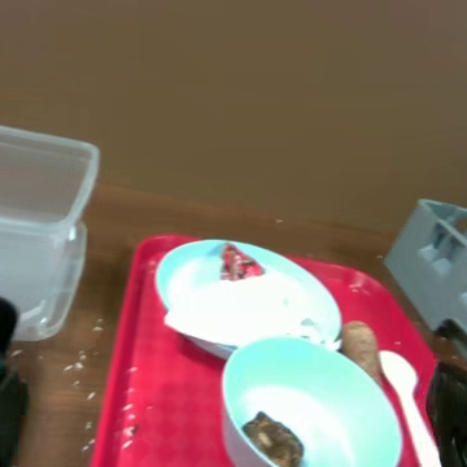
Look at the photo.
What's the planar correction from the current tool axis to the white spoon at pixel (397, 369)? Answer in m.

0.160 m right / 0.212 m down.

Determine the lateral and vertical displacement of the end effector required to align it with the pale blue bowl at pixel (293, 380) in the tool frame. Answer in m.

0.051 m right / 0.167 m down.

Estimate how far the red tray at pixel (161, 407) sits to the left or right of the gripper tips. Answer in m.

0.046 m left.

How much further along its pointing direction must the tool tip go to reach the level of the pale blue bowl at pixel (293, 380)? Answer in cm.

16.7 cm.

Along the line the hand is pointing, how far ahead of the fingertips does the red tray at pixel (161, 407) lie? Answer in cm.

14.2 cm.

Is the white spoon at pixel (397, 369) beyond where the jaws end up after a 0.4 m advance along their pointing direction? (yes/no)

No.

